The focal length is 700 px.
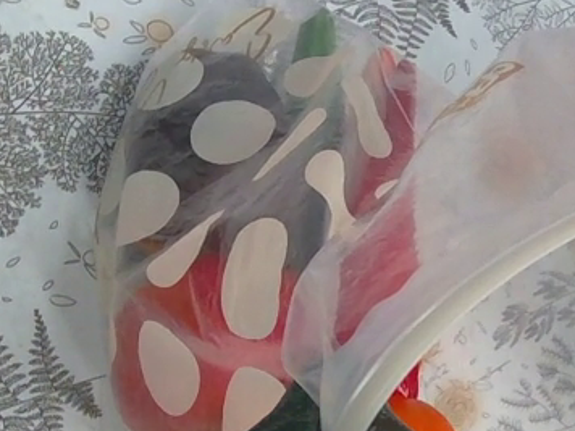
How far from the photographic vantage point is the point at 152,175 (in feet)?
0.844

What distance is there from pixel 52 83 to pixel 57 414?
0.439 feet

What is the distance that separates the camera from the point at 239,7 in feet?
1.103

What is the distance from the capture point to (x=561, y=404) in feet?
1.225

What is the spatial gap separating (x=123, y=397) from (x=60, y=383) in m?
0.037

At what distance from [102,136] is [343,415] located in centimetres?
23.0

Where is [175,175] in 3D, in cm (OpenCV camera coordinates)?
(-3.8, -1.3, 24.8)

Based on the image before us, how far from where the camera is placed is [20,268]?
0.280m

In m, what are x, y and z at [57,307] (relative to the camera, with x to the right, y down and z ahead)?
(-0.091, 0.037, 0.282)

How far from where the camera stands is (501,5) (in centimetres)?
40.4

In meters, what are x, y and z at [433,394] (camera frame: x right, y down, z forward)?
(0.075, 0.091, 0.343)

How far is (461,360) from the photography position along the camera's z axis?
353 mm

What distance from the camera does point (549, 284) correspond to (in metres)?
0.385

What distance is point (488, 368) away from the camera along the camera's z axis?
0.359 m

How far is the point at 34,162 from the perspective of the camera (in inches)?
11.39
